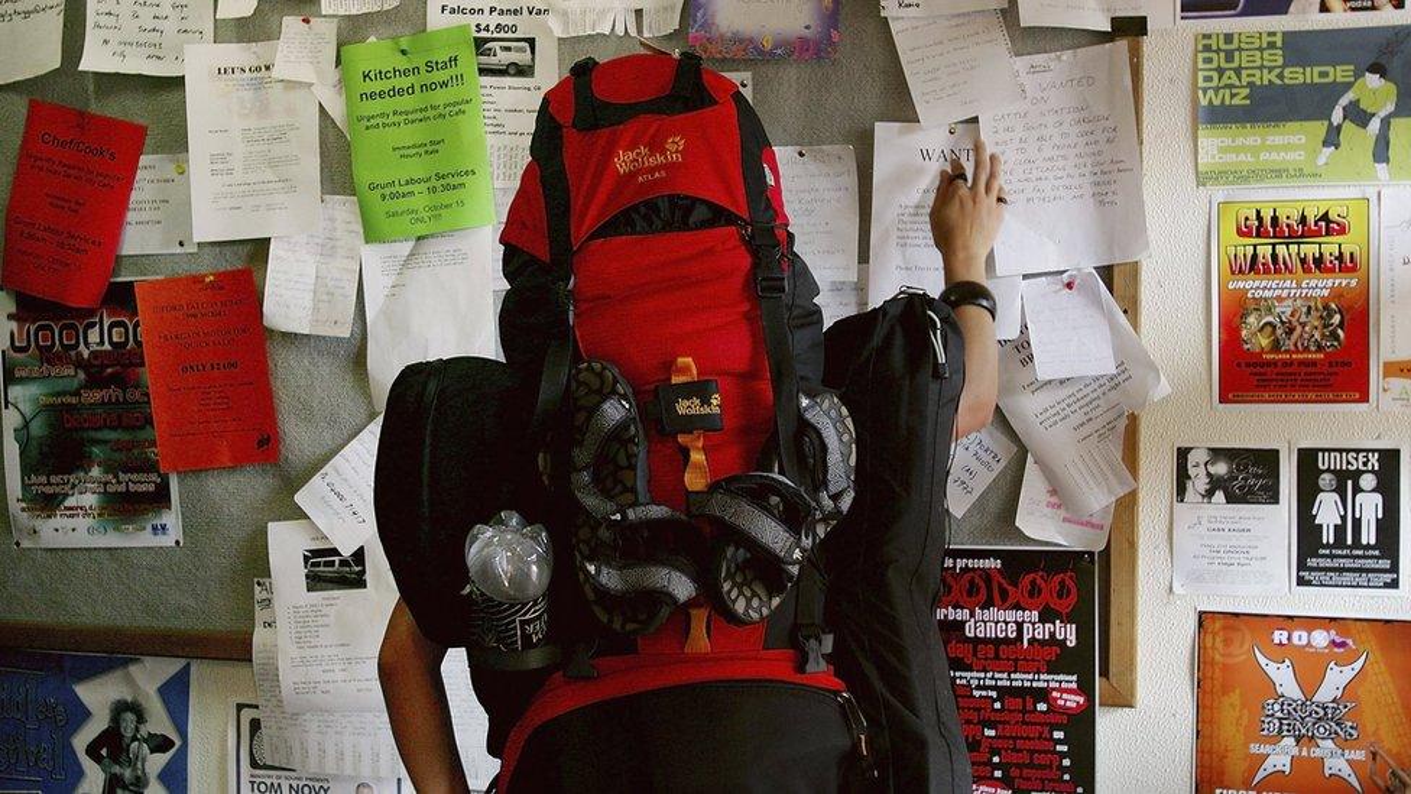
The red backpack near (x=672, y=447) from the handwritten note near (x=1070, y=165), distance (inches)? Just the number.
31.0
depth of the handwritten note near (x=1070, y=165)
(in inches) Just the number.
80.8
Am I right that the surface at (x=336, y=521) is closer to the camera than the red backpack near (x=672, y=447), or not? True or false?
False.
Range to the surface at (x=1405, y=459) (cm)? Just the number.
197.5
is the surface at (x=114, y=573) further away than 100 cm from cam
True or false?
True.
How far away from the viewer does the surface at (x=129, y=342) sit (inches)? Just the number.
92.3
